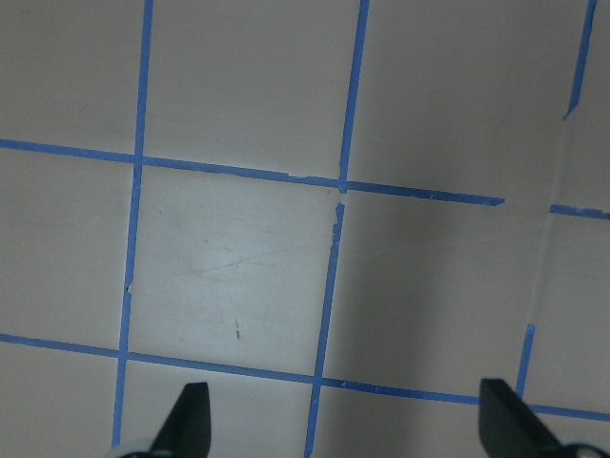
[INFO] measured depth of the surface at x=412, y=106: 19in.
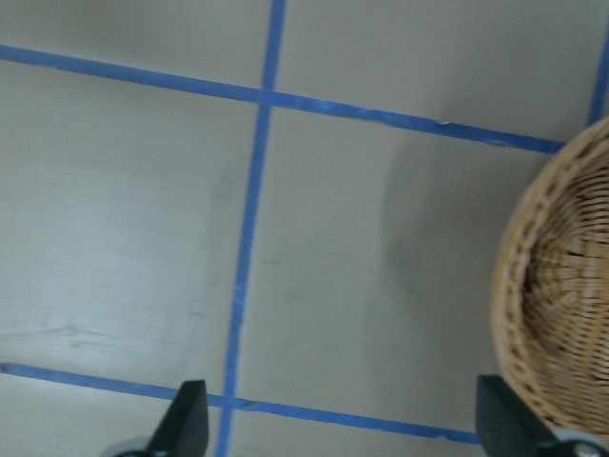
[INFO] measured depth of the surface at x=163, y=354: 14in.
